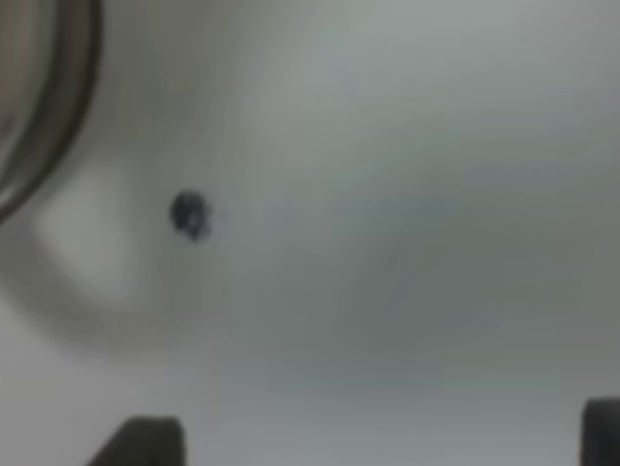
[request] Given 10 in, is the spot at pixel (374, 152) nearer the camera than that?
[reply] Yep
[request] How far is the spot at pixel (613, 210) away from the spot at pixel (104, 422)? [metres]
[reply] Just about 0.111 m.
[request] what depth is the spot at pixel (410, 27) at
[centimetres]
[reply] Looks like 21.1 cm.
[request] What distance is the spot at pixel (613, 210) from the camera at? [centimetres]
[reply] Depth: 22.2 cm.
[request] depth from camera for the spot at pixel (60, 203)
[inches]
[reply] About 8.0 in.
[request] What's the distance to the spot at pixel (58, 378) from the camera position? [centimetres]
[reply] Roughly 20.6 cm from the viewpoint.
